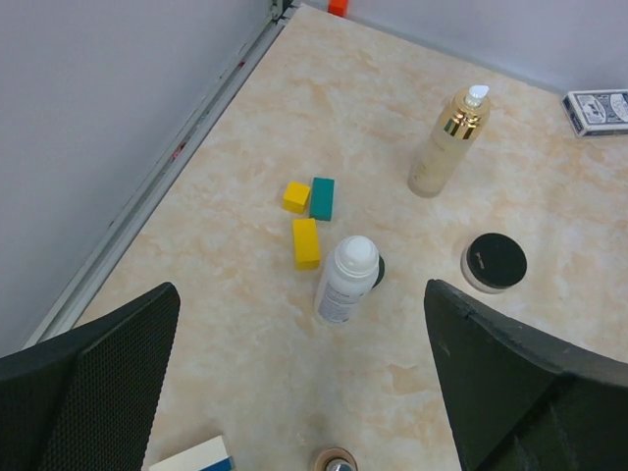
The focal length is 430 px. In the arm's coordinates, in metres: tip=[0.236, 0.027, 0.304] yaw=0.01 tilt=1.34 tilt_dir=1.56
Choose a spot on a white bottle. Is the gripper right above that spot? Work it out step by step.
White bottle: at (350, 270)
Spot straight below the gripper: (283, 391)
Gap right in the image ≈ 0.045 m
Gap up in the image ≈ 0.069 m
Image right, in the arm's axes = (cos(yaw), sin(yaw)) = (cos(0.01), sin(0.01)) = (1.000, 0.010)
Image up, in the arm's axes = (-sin(yaw), cos(yaw)) = (-0.010, 1.000)
Move = gap right × image right + gap up × image up = 0.045 × (1.000, 0.010) + 0.069 × (-0.010, 1.000) = (0.044, 0.069) m
Target = tip + move = (0.236, 0.027) + (0.044, 0.069) = (0.280, 0.096) m
Distance to move = √(0.044² + 0.069²) = 0.082 m
Lined up (within 0.02 m)? 0.082 ≥ 0.02, so no
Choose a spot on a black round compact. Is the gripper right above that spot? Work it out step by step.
Black round compact: at (495, 265)
Spot straight below the gripper: (283, 391)
Gap right in the image ≈ 0.221 m
Gap up in the image ≈ 0.125 m
Image right, in the arm's axes = (cos(yaw), sin(yaw)) = (cos(0.01), sin(0.01)) = (1.000, 0.010)
Image up, in the arm's axes = (-sin(yaw), cos(yaw)) = (-0.010, 1.000)
Move = gap right × image right + gap up × image up = 0.221 × (1.000, 0.010) + 0.125 × (-0.010, 1.000) = (0.220, 0.127) m
Target = tip + move = (0.236, 0.027) + (0.220, 0.127) = (0.456, 0.154) m
Distance to move = √(0.220² + 0.127²) = 0.254 m
Lined up (within 0.02 m)? 0.254 ≥ 0.02, so no
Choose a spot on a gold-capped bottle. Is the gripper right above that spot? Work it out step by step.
Gold-capped bottle: at (463, 118)
Spot straight below the gripper: (283, 391)
Gap right in the image ≈ 0.161 m
Gap up in the image ≈ 0.226 m
Image right, in the arm's axes = (cos(yaw), sin(yaw)) = (cos(0.01), sin(0.01)) = (1.000, 0.010)
Image up, in the arm's axes = (-sin(yaw), cos(yaw)) = (-0.010, 1.000)
Move = gap right × image right + gap up × image up = 0.161 × (1.000, 0.010) + 0.226 × (-0.010, 1.000) = (0.159, 0.228) m
Target = tip + move = (0.236, 0.027) + (0.159, 0.228) = (0.395, 0.255) m
Distance to move = √(0.159² + 0.228²) = 0.278 m
Lined up (within 0.02 m)? 0.278 ≥ 0.02, so no
